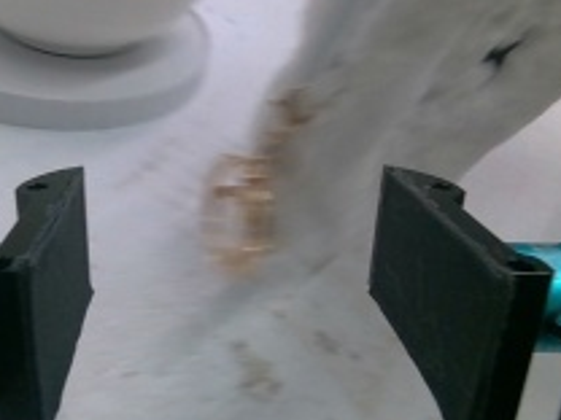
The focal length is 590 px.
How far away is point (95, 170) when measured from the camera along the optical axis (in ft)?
0.75

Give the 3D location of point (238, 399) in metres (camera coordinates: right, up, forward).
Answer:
(-0.013, -0.057, 0.175)

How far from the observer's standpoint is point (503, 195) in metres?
0.32

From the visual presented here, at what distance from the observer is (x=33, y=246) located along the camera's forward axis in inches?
3.05

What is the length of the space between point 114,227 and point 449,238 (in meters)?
0.15

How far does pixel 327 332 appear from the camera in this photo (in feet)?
0.68

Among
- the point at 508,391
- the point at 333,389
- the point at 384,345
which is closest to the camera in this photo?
the point at 508,391

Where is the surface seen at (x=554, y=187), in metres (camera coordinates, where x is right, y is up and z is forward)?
(0.146, 0.012, 0.346)

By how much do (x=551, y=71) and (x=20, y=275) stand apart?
17.7 centimetres

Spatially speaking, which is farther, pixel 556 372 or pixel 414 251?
pixel 556 372

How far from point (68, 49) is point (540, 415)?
0.23 m

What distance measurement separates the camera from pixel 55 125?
236 mm

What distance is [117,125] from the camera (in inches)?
9.95

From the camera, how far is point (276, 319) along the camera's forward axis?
0.20m

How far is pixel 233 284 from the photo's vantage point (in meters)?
0.21

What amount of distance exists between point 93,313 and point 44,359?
10.2 centimetres

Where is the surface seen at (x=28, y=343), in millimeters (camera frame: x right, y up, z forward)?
(-34, -18, 74)

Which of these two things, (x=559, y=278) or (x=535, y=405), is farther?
(x=535, y=405)

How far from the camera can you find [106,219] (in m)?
0.21

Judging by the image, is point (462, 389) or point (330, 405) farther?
point (330, 405)

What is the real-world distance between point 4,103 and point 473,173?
238mm

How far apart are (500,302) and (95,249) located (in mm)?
150

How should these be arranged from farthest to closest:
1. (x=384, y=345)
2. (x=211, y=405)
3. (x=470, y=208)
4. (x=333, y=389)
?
1. (x=470, y=208)
2. (x=384, y=345)
3. (x=333, y=389)
4. (x=211, y=405)
